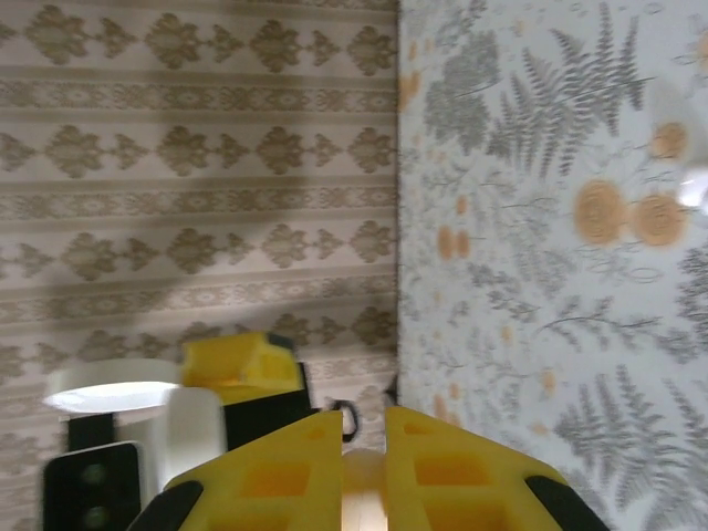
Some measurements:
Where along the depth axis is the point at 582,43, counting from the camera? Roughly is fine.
I'd say 264 mm.
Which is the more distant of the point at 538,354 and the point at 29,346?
The point at 29,346 is deeper.
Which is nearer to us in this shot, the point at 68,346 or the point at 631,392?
I'd say the point at 631,392.
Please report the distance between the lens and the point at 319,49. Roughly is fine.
Estimated at 616 mm.
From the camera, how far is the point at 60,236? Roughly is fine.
583 mm.
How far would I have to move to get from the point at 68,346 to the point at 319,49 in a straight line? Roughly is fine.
About 559 mm, straight-line.
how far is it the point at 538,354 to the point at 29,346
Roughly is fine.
660 mm or so.
